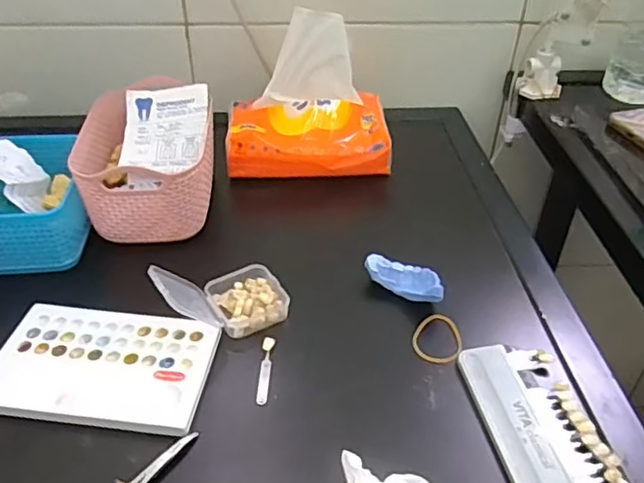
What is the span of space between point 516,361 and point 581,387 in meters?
0.048

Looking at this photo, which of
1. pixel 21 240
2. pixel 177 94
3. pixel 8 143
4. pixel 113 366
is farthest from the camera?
pixel 177 94

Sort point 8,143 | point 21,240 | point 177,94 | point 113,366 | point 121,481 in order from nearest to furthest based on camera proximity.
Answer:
point 121,481
point 113,366
point 21,240
point 8,143
point 177,94

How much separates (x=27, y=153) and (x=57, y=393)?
0.259 m

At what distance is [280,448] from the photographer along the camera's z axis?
71.1 cm

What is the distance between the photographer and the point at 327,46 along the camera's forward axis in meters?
0.575

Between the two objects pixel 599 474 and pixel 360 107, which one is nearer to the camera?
pixel 599 474

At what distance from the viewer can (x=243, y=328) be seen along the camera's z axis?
463 millimetres

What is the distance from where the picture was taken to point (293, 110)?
604 mm

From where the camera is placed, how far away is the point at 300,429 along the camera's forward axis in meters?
0.719

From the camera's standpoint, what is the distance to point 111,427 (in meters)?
0.397

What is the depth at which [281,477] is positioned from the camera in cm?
70.4

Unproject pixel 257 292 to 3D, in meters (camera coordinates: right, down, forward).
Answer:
(-0.053, 0.042, 0.489)

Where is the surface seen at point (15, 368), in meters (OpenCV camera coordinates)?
(-0.220, 0.091, 0.426)

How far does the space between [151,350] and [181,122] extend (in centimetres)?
24.6

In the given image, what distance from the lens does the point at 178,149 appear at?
0.574 m

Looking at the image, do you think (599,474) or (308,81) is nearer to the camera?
(599,474)

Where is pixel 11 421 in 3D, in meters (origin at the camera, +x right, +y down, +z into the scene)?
(-0.208, 0.121, 0.399)

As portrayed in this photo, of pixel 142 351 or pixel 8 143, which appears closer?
pixel 142 351

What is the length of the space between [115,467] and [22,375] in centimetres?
10.6

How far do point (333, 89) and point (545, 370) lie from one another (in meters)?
0.340

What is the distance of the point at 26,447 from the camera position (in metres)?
0.385

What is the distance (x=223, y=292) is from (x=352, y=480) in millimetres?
200
